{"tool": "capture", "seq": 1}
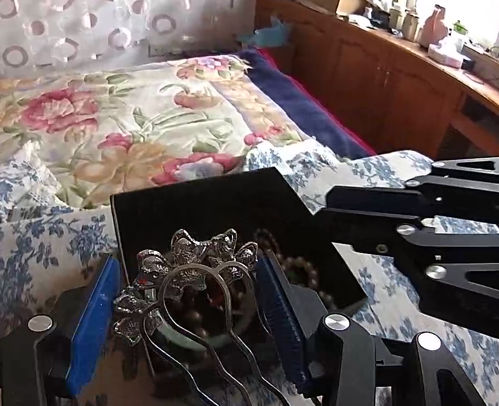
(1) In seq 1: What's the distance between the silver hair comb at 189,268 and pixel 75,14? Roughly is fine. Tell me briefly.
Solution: I get 78 in.
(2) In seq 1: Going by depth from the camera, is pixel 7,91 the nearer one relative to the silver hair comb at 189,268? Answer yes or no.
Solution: no
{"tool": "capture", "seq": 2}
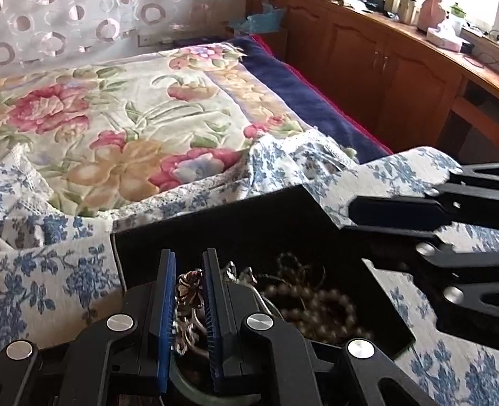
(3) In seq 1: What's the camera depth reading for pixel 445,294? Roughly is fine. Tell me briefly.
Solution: Its depth is about 4 in.
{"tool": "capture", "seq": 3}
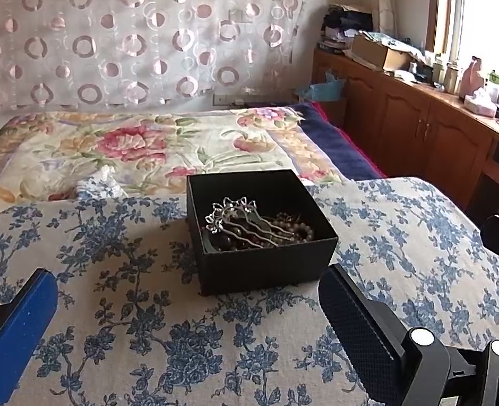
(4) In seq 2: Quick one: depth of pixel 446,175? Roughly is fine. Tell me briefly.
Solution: The camera is 14 in from pixel 446,175.
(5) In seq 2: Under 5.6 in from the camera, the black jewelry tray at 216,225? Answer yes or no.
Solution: no
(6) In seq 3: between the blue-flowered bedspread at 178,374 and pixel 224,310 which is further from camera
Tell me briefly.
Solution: Pixel 224,310, it's more distant.
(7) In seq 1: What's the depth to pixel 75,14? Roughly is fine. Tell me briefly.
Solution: Estimated at 57 in.
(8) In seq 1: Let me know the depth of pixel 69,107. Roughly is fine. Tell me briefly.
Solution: About 36 in from the camera.
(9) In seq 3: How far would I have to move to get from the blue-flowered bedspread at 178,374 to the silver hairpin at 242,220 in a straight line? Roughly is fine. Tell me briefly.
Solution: Around 7 in.
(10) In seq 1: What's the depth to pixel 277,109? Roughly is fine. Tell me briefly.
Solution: Depth: 43 in.
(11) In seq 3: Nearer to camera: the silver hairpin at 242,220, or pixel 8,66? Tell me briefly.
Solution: Closer: the silver hairpin at 242,220
